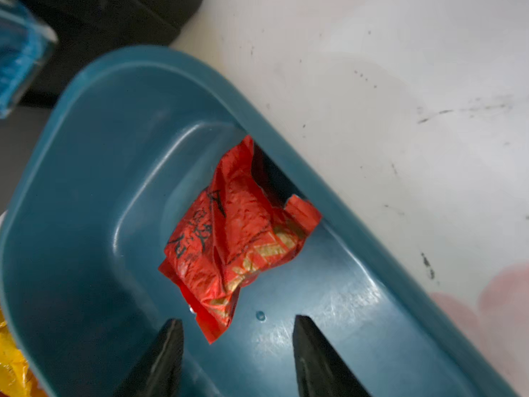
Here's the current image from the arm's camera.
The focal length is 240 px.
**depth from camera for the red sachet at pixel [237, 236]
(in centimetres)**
10.8 centimeters

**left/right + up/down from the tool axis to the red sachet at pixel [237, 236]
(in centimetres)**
0.0 centimeters right and 2.4 centimeters up

